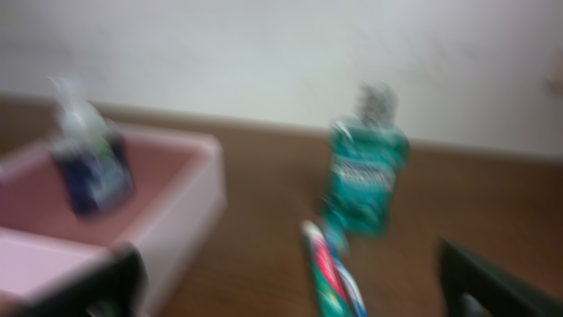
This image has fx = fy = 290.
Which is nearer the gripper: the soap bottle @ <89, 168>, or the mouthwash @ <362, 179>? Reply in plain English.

In the comparison of the soap bottle @ <89, 168> and the mouthwash @ <362, 179>, the gripper's nearest is the mouthwash.

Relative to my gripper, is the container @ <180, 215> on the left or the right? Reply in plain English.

To line up with the container @ <180, 215>, the gripper must shift left.

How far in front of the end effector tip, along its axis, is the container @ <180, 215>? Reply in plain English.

Projected onto the approach axis, the distance from the fingertips to the container @ <180, 215> comes to 15.8 centimetres.

